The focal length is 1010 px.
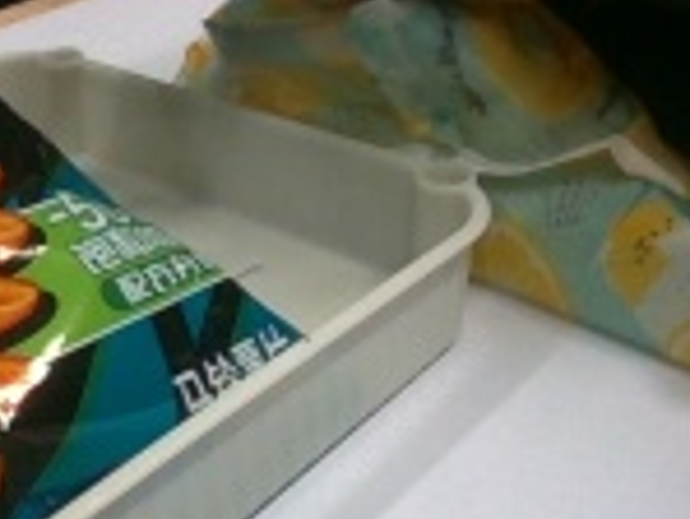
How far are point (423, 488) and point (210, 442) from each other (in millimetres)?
61

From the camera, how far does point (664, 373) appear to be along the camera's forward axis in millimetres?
277

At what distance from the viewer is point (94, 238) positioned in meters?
0.22

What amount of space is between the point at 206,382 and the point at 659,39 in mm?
154

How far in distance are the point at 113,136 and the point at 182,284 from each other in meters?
0.16

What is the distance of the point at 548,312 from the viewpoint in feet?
0.99

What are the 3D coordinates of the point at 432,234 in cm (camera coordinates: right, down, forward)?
(2.4, -0.6, 28.8)

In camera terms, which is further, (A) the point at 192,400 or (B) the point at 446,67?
(B) the point at 446,67

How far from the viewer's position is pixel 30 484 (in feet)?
0.60

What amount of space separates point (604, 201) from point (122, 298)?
0.449 feet

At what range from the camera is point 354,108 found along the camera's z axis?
31.2 cm

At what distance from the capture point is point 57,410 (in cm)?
18.9

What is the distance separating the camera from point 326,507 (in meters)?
0.23

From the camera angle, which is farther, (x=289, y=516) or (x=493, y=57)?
(x=493, y=57)

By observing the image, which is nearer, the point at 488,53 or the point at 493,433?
the point at 493,433

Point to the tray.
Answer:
(354, 275)

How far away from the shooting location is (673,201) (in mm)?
271

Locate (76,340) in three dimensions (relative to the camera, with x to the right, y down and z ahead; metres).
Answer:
(-0.054, 0.016, 0.198)
